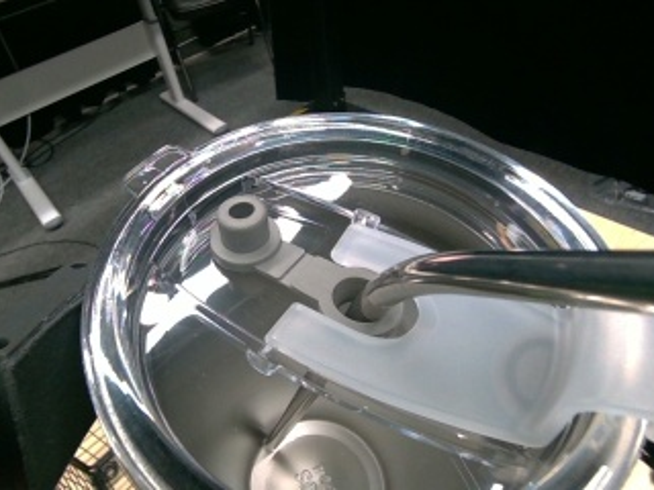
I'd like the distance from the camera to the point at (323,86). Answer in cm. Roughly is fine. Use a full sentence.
The camera is separated from the point at (323,86) by 155 cm.
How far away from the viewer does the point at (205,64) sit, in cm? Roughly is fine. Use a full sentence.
The point at (205,64) is at a depth of 234 cm.
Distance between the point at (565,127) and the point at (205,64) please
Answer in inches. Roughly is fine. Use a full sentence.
A string stretched from the point at (565,127) to the point at (205,64) would measure 71 in.
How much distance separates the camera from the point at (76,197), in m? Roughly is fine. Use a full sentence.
The distance between the lens and the point at (76,197) is 1.64 m.
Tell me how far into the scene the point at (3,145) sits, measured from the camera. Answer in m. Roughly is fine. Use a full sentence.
The distance from the camera to the point at (3,145) is 1.57 m.
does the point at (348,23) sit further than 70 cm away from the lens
yes
